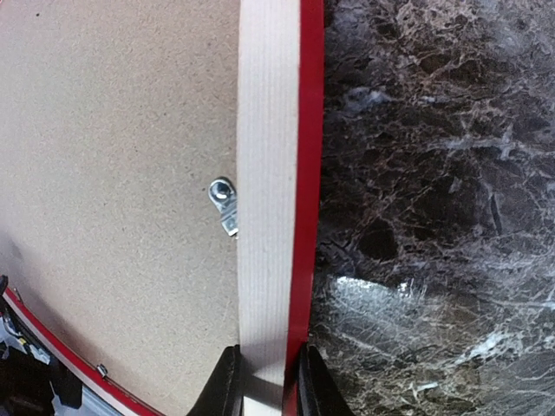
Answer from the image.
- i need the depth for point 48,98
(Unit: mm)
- 154 millimetres, roughly.
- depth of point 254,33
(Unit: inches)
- The depth is 2.4 inches.
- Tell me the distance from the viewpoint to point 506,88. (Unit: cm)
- Roughly 7.7 centimetres.
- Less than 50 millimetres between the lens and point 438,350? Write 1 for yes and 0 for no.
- 0
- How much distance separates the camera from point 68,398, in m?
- 0.189 metres or so.
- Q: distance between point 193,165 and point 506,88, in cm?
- It's about 12.3 centimetres.
